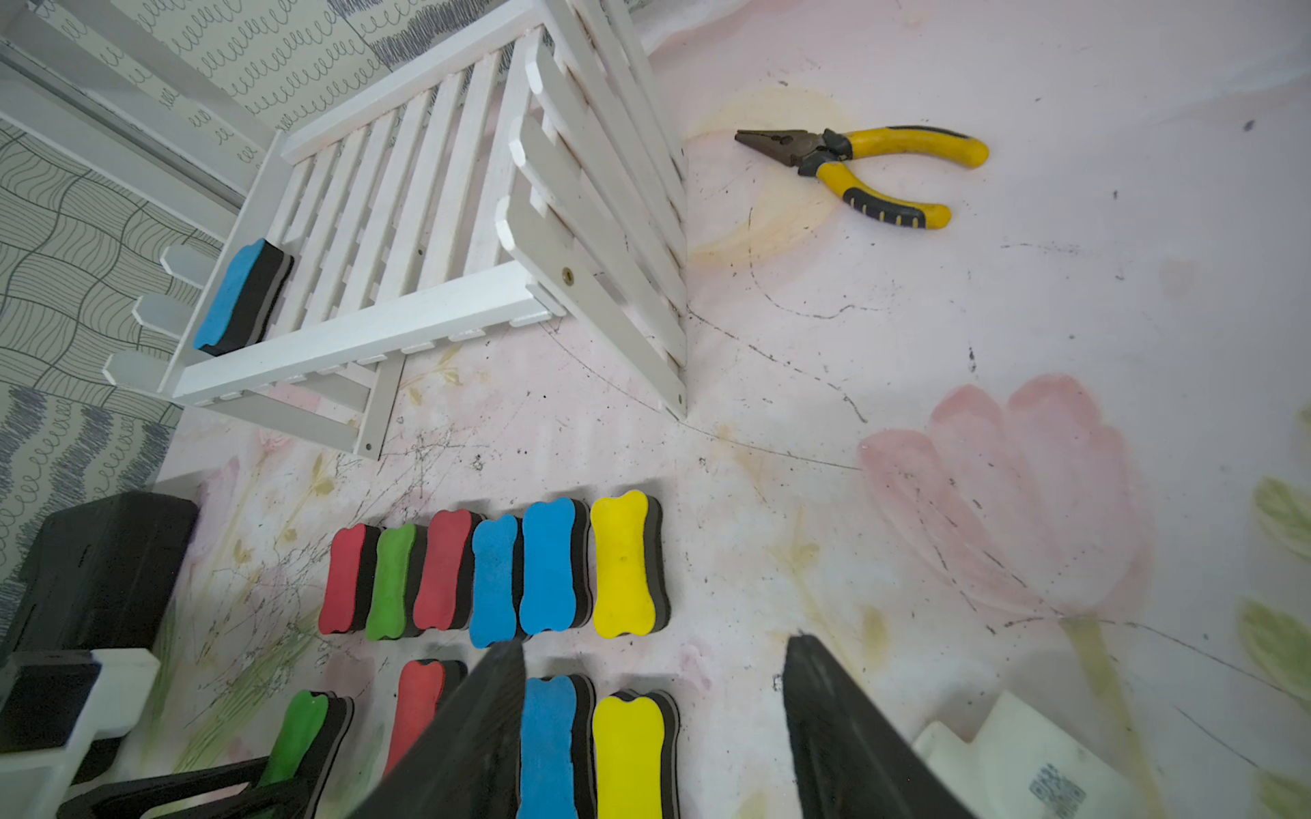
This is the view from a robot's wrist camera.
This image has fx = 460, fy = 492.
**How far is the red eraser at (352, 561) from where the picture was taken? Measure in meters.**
0.343 m, roughly.

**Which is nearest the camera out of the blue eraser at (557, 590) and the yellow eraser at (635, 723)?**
That would be the yellow eraser.

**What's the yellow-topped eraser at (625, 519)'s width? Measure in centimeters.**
Probably around 3.6 cm.

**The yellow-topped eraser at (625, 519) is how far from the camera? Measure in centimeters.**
The camera is 25.9 cm from the yellow-topped eraser at (625, 519).

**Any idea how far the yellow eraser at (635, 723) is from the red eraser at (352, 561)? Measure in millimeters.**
I get 249 mm.

